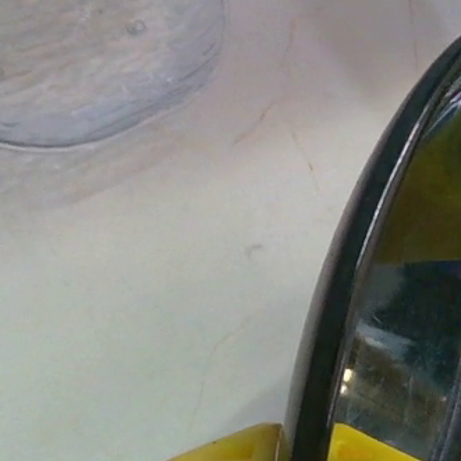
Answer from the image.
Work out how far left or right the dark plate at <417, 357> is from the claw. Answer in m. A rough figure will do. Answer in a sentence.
Lining my fingers up with the dark plate at <417, 357> takes a sideways move of 0.03 metres to the right.

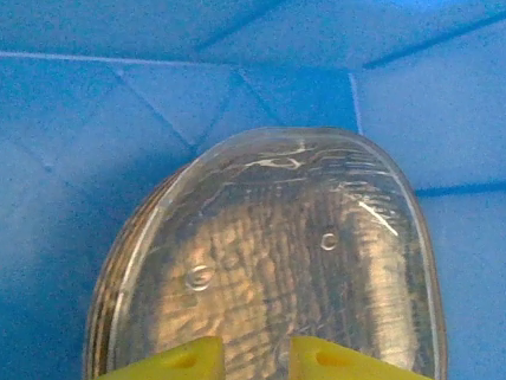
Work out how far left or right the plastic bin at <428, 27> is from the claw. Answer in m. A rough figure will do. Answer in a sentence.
Lining my fingers up with the plastic bin at <428, 27> takes a sideways move of 0.06 metres to the right.

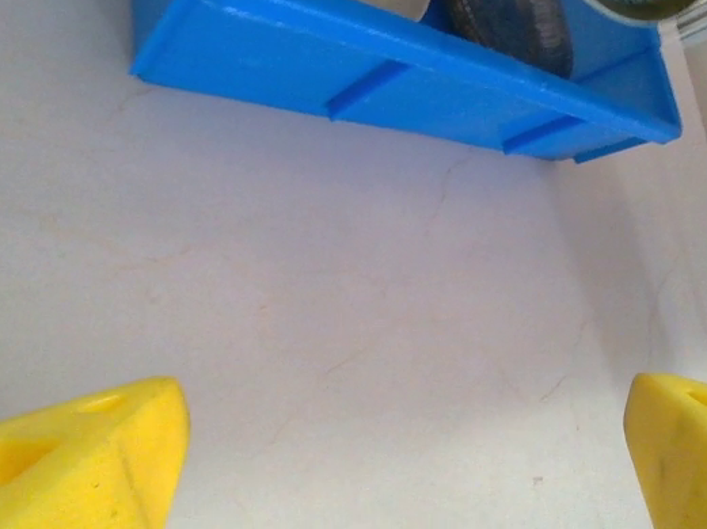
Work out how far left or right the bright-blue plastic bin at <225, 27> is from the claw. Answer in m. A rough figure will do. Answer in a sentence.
Lining my fingers up with the bright-blue plastic bin at <225, 27> takes a sideways move of 0.06 metres to the left.

